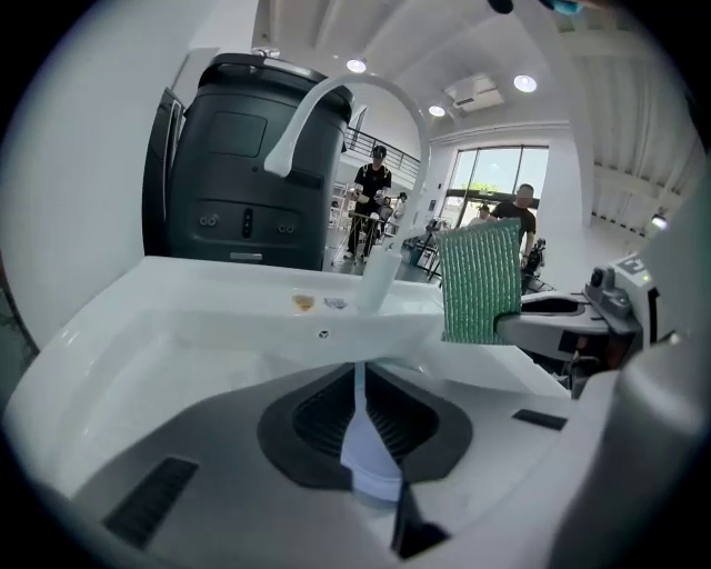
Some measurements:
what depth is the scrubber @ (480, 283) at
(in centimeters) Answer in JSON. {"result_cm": 14.5}
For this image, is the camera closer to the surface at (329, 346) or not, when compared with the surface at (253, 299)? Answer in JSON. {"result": false}
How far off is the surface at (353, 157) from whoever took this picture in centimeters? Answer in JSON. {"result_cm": 466.2}
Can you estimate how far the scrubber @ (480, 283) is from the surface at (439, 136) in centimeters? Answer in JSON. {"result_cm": 719.1}
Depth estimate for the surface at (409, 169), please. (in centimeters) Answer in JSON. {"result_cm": 548.2}
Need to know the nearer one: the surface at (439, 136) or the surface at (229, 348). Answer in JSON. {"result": "surface at (229, 348)"}
